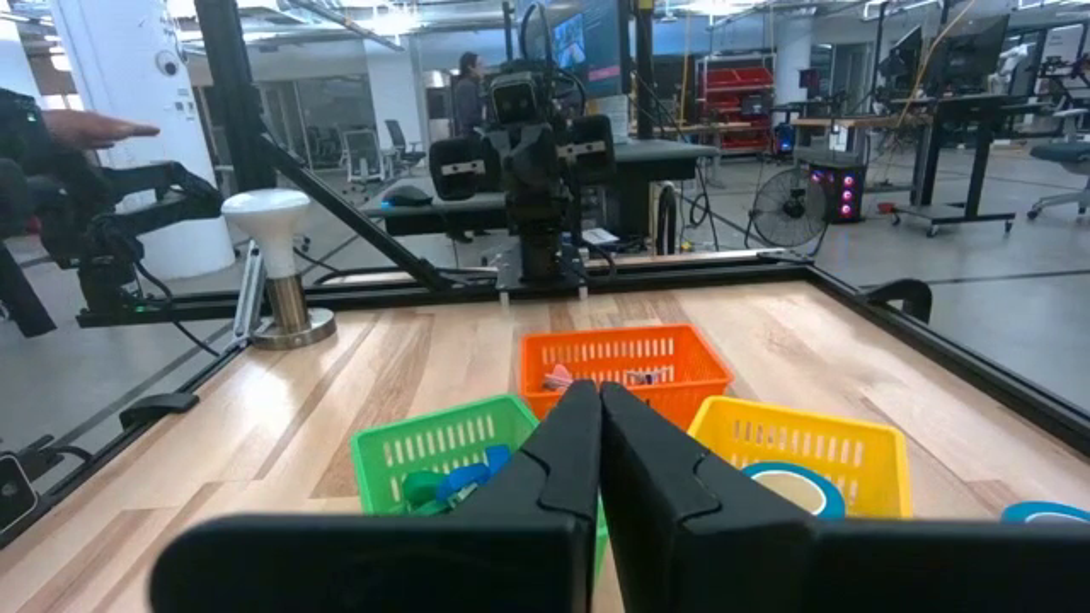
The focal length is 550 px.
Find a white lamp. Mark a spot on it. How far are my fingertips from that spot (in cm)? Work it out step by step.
Where the fingertips would meet: pixel (599, 403), depth ≈ 10.9 cm
White lamp: pixel (266, 211), depth ≈ 59.7 cm
Forward = object depth - fingertip depth = 59.7 - 10.9 = 48.8 cm
Right of the fingertips ≈ -31.4 cm
Down from the fingertips ≈ -12.5 cm
Straight-line distance = sqrt(forward^2 + right^2 + down^2) = sqrt(48.8^2 + (-31.4)^2 + (-12.5)^2) = 59.4 cm
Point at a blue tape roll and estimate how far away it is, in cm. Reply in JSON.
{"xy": [1031, 509], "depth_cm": 29.9}
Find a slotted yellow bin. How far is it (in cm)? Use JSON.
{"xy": [755, 433], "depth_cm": 35.4}
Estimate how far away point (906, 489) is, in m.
0.271
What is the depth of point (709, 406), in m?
0.356
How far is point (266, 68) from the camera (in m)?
3.807
